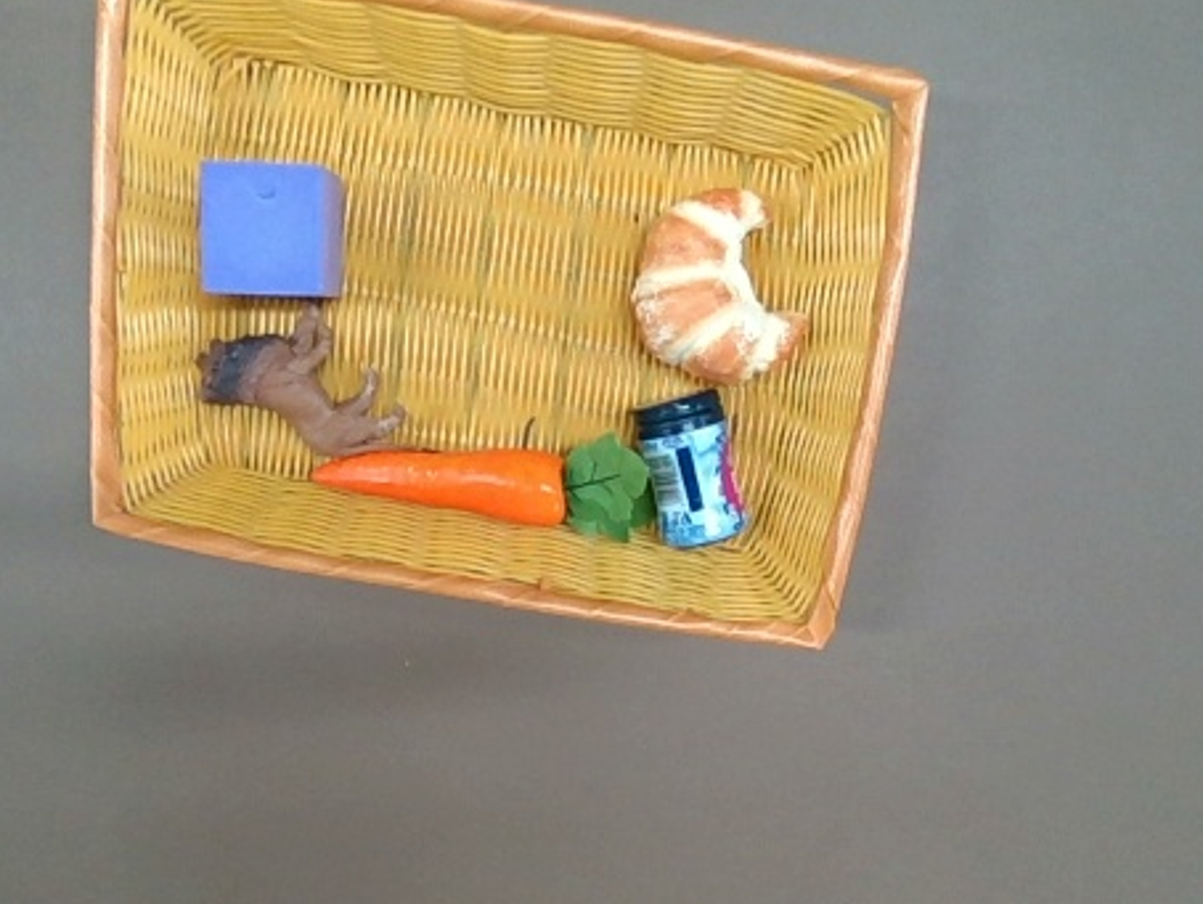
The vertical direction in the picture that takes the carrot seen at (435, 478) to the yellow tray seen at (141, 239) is up.
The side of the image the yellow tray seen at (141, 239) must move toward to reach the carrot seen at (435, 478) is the right.
